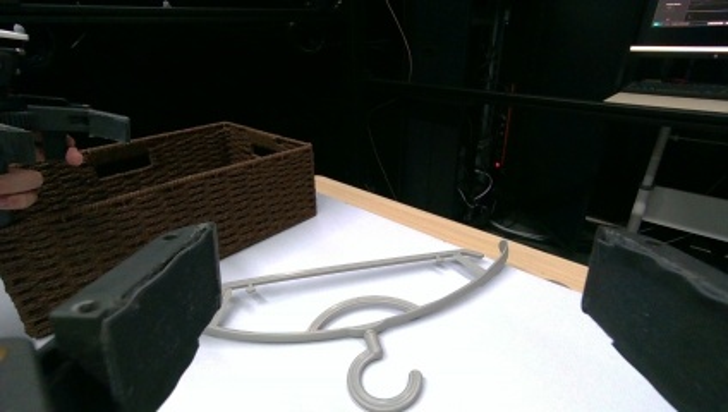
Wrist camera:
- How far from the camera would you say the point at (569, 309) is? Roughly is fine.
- Roughly 0.40 m.
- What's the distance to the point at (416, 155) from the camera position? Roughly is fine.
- Approximately 1.61 m.
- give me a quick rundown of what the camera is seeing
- A plastic clothes hanger lies on a white tabletop with a wooden edge, between two dark gripper jaws. A brown woven basket sits on the left, with part of another gripper and some fingers next to it. The background is mostly dark, with part of a screen visible at the top right.
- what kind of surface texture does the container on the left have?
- It has a woven, wicker-like texture.
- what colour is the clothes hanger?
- The hanger is grey.
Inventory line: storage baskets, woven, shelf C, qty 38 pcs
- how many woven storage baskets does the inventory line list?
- 38 pcs
